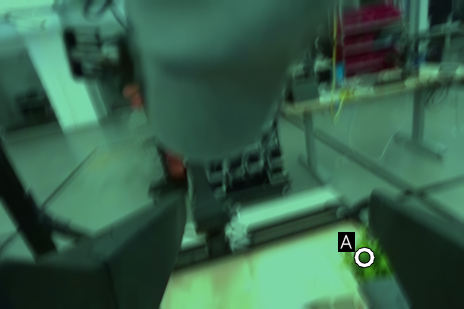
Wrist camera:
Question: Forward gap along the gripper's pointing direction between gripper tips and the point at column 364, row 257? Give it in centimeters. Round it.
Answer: Approx. 26 cm.

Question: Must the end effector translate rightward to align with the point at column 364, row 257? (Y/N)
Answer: Y

